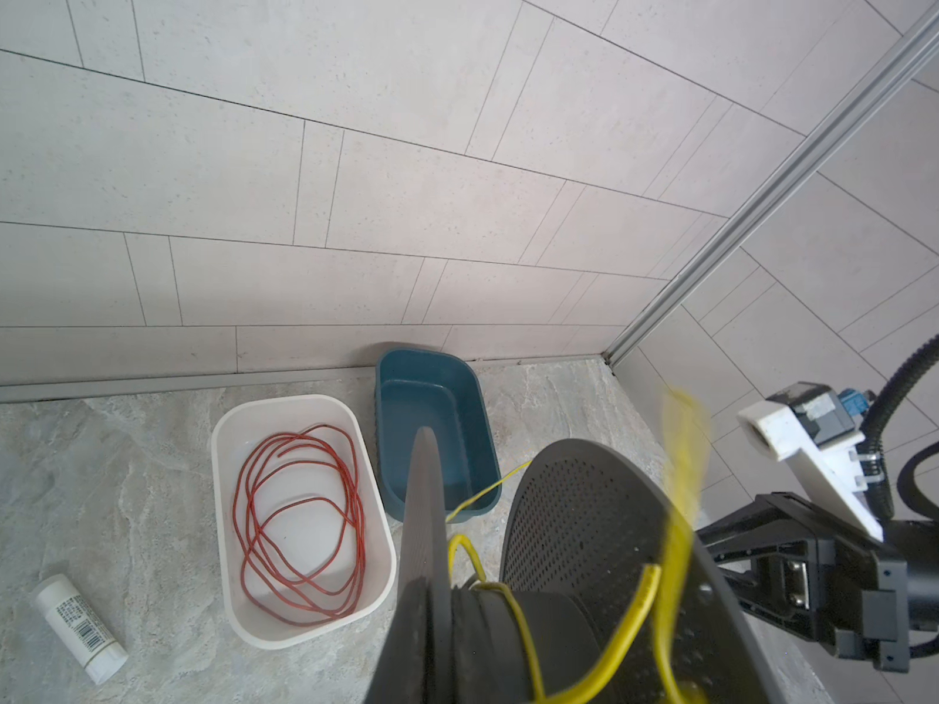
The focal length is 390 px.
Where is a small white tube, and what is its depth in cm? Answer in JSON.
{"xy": [101, 656], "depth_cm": 32.9}
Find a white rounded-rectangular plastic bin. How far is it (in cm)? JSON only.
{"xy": [304, 529], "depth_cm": 46.1}
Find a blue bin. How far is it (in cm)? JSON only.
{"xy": [430, 392], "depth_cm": 64.9}
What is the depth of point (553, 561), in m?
0.17
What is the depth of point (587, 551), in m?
0.14
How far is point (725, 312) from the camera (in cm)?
73.2
